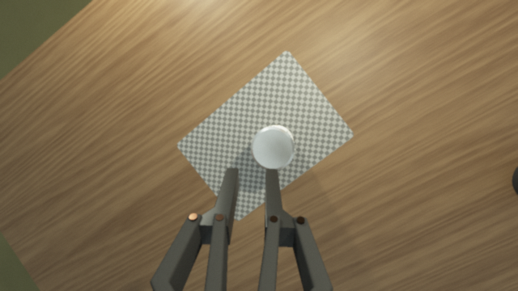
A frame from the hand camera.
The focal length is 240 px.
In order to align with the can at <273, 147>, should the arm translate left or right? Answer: right
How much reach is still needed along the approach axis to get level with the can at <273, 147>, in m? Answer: ~0.193 m
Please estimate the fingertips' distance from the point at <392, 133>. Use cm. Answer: ~40.0 cm
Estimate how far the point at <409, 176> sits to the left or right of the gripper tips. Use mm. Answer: right by 297 mm
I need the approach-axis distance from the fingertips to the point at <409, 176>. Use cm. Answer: ~24.2 cm
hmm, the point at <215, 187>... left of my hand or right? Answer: left
